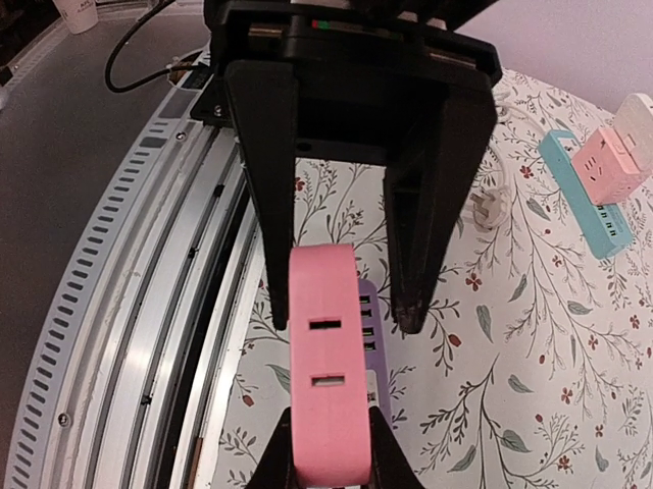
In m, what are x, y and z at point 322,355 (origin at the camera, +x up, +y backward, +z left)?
(-0.024, -0.073, 0.001)

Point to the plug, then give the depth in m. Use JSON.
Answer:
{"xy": [327, 377], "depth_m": 0.071}

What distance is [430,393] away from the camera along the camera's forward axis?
0.23m

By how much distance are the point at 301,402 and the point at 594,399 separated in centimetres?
30.5

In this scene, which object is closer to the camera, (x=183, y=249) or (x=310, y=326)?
(x=310, y=326)

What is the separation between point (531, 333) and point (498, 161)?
0.618ft

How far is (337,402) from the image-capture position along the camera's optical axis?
68mm

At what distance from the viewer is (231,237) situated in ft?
0.90

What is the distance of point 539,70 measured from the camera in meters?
0.48

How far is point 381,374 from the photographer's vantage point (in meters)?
0.20

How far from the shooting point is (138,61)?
1.263ft

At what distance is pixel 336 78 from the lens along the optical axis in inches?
3.87

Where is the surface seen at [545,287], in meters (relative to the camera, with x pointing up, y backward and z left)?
(-0.041, -0.272, -0.197)

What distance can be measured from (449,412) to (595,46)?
2.011ft

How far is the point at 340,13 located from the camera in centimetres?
9.4

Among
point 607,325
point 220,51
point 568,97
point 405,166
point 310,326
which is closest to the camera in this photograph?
point 310,326

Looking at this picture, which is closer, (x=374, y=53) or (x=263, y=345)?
(x=374, y=53)

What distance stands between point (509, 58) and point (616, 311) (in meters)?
0.44

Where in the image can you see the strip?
(369, 336)
